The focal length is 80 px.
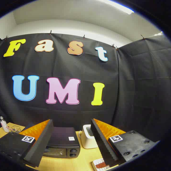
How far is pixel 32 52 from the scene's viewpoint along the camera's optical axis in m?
0.722

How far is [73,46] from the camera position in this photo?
928 millimetres

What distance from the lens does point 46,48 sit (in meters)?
0.793

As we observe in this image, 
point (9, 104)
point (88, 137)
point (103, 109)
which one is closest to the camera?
point (88, 137)

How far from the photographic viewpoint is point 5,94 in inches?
20.92

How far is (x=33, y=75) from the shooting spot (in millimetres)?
705

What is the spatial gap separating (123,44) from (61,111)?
2128mm

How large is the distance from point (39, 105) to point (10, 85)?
0.459m

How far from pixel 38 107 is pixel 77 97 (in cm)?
44.9

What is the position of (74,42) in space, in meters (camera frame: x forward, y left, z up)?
(0.944, 0.130, 0.691)

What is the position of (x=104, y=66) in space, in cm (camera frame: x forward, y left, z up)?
(105.7, -27.1, 30.8)

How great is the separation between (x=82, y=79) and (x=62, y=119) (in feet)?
1.876

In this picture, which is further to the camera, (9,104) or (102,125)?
(9,104)

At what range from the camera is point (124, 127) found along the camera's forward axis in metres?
0.876

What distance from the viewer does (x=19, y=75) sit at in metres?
0.642

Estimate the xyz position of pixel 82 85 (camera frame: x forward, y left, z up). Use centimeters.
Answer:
(88.6, 3.6, -0.4)

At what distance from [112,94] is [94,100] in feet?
0.983

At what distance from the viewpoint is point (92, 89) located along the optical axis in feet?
3.040

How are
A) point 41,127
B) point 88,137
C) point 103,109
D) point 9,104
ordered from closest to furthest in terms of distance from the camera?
1. point 41,127
2. point 88,137
3. point 9,104
4. point 103,109

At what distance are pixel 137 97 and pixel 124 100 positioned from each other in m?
0.215

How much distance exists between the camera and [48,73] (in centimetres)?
77.1

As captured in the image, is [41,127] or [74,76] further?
[74,76]

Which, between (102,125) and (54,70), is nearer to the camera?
(102,125)
